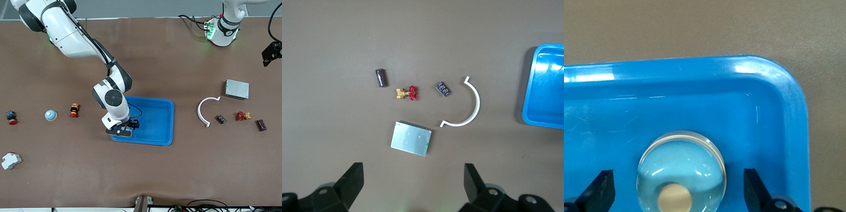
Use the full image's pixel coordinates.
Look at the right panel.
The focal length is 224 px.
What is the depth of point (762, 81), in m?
0.133
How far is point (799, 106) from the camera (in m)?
0.132
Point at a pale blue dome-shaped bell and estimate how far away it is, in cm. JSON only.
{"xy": [681, 179], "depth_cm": 13.1}
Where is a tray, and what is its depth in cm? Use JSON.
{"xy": [680, 97], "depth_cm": 16.6}
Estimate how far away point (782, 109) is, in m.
0.134
